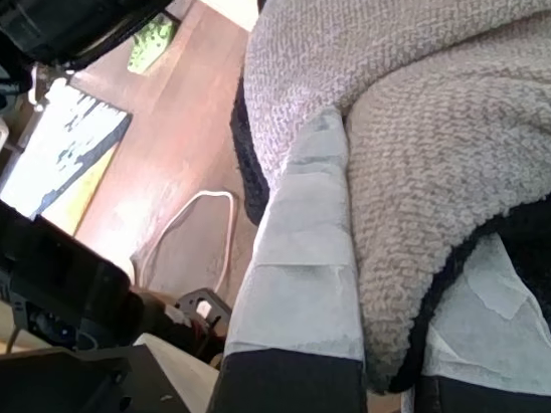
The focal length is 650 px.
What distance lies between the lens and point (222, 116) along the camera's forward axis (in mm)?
2079

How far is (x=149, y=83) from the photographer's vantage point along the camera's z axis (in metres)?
2.71

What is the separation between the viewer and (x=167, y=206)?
2.14m

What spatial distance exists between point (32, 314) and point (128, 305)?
0.299ft

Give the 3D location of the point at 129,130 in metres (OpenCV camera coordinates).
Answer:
(-0.605, -0.320, 2.710)

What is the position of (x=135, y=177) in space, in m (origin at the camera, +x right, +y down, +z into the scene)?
(-0.522, -0.112, 2.452)

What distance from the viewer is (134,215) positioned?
2338mm

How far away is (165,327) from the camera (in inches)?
27.07

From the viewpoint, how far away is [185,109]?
233.6 centimetres

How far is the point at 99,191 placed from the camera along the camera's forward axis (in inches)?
106.96

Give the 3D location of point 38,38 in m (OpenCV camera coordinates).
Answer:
(-0.140, -0.100, 0.384)

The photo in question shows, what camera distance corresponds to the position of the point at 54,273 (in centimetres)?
64.2

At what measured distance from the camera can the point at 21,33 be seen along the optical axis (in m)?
0.38
